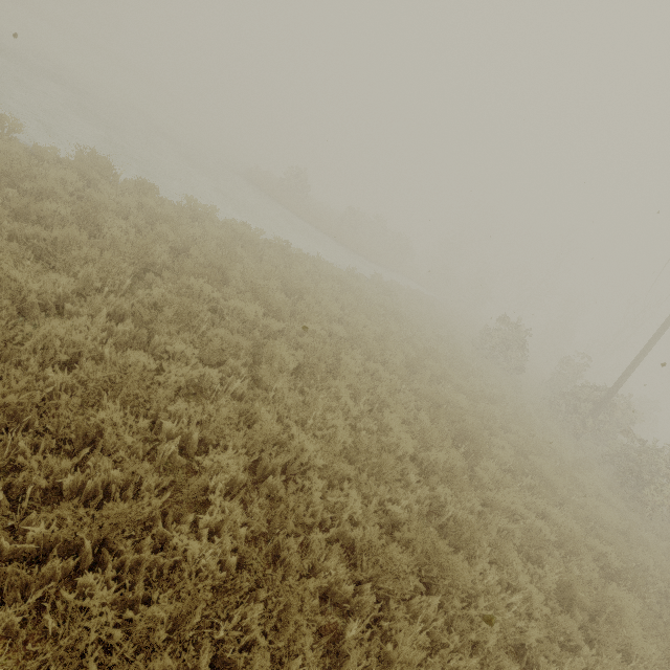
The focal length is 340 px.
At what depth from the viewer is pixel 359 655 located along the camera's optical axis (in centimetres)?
305

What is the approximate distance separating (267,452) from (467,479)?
4617 mm

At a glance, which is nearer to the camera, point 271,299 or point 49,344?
point 49,344

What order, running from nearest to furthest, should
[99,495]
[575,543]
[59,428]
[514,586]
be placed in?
[99,495] < [59,428] < [514,586] < [575,543]

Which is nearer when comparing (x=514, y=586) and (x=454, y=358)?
(x=514, y=586)

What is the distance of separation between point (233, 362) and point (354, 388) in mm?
2987

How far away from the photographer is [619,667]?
480 cm

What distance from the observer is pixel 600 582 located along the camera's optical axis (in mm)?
6406

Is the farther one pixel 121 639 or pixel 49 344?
pixel 49 344

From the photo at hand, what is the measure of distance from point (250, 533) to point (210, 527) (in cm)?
41

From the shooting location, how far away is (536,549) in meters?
6.03

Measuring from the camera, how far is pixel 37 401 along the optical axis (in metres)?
3.43

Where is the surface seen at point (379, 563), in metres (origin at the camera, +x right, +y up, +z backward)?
(0.51, -2.60, -3.81)

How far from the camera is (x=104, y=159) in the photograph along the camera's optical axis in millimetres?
9484

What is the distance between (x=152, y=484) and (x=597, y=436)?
63.8 ft

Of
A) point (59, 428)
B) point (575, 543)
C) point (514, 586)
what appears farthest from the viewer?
point (575, 543)

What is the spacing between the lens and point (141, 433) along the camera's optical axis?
3959 mm

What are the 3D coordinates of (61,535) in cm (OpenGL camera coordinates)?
(-207, -152, -253)

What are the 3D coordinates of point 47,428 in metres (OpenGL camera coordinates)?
(-2.98, -0.97, -3.48)

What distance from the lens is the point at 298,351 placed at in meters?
7.10

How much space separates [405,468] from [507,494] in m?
2.21

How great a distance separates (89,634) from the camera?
2367 millimetres

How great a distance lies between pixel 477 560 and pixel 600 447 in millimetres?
14232
